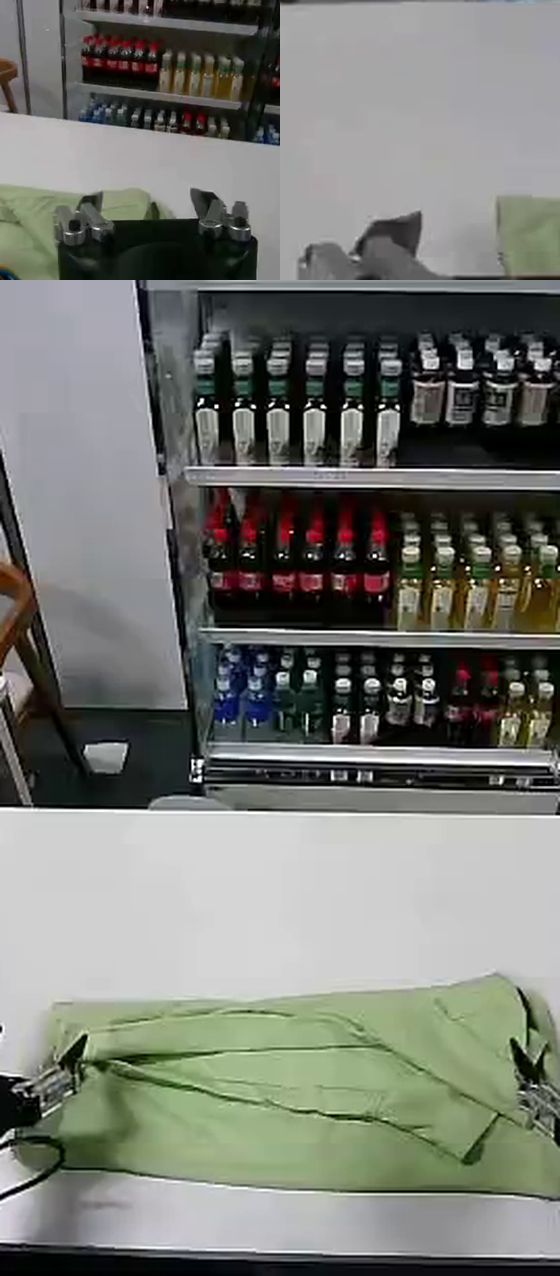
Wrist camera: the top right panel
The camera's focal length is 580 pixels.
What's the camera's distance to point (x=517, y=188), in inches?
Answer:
It's 12.9 inches away.
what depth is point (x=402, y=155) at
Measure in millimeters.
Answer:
Depth: 368 millimeters.
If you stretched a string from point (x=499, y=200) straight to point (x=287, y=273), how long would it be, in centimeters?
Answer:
I get 11.1 centimeters.
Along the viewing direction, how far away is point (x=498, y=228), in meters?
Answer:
The camera is 0.297 meters from point (x=498, y=228).
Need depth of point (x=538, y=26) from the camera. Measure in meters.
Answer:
I'd say 0.524 meters.
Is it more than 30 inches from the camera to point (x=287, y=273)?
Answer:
No
